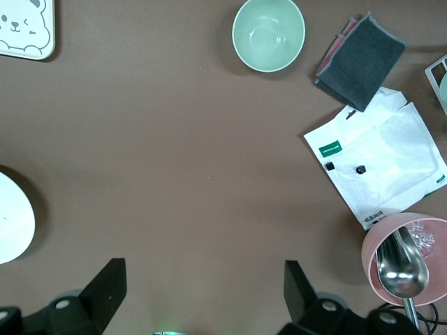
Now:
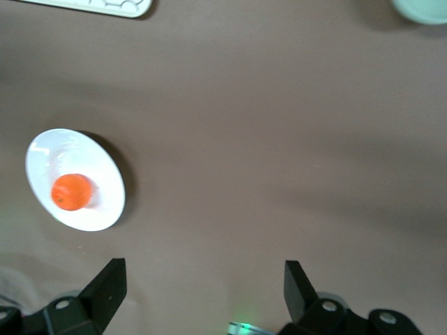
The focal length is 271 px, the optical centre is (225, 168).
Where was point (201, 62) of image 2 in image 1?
[103, 97]
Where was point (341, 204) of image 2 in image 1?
[232, 207]
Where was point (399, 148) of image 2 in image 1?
[265, 158]
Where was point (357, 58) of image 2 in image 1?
[225, 93]
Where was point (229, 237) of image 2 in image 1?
[142, 250]
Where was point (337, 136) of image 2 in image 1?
[220, 152]
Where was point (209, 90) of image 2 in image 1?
[112, 120]
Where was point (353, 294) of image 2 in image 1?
[253, 283]
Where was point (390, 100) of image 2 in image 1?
[253, 123]
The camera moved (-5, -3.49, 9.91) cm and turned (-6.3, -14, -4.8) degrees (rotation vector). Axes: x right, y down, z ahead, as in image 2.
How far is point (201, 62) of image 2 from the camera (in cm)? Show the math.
Same point in image 1: (103, 97)
Lens distortion: small
Corrected for the turn = (103, 97) rotated by (6.3, 14, 4.8) degrees = (180, 63)
Parallax in x = 180 - 201 = -21 px
Pixels from centre = 180 - 225 = -45 px
Depth = (focal length * move right - pixels from centre * move ahead) / parallax = (271 * (-5) - (-45) * 9.91) / (-21) = (-1355 - (-445.95)) / (-21) = -909.05 / (-21) = 43.3 cm
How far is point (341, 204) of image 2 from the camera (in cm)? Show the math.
Same point in image 1: (232, 207)
Lens distortion: small
Corrected for the turn = (232, 207) rotated by (6.3, 14, 4.8) degrees = (297, 181)
Parallax in x = 297 - 341 = -44 px
Pixels from centre = 297 - 225 = 72 px
Depth = (focal length * move right - pixels from centre * move ahead) / parallax = (271 * (-5) - 72 * 9.91) / (-44) = (-1355 - 713.52) / (-44) = -2068.52 / (-44) = 47.0 cm
